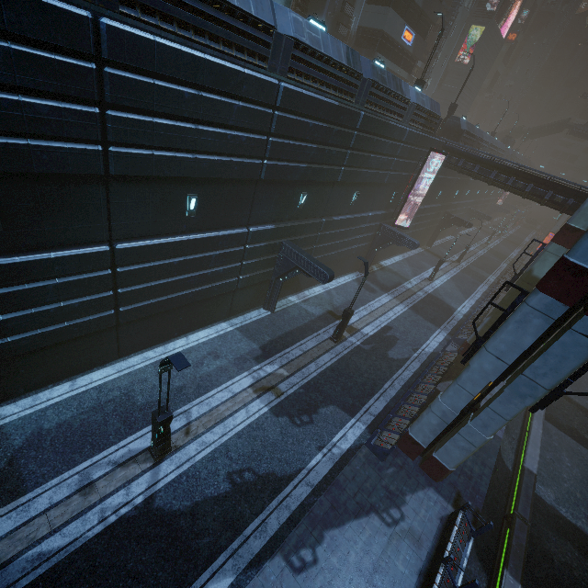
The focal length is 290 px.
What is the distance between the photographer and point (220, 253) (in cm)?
1368

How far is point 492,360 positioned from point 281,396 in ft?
29.1

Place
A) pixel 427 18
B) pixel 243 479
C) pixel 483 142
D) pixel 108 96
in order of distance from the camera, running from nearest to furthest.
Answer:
pixel 108 96 → pixel 243 479 → pixel 427 18 → pixel 483 142

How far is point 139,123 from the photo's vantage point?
27.8 feet

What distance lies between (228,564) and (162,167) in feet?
41.1

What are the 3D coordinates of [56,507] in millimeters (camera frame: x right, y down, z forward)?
(-7087, 6374, 8773)

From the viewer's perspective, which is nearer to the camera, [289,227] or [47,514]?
[47,514]

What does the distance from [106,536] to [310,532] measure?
6.32 m

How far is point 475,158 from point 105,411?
29338 millimetres

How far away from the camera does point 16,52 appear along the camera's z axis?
20.3ft

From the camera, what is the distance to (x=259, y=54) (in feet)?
34.4

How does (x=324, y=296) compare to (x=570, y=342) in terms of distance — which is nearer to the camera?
(x=570, y=342)

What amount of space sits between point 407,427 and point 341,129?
14.7m

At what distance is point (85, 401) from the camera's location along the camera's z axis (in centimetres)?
1147

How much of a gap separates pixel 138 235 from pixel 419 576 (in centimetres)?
1528

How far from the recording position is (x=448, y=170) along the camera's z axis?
29.5m

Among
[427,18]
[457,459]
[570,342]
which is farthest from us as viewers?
[427,18]

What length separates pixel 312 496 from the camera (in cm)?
1100

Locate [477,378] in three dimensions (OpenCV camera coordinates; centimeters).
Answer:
(659, 305, 1056)

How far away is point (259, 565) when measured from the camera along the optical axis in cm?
902

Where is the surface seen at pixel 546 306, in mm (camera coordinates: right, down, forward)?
(7459, 367, 8695)

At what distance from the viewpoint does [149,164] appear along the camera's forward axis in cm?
930

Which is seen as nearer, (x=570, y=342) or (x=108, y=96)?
(x=108, y=96)
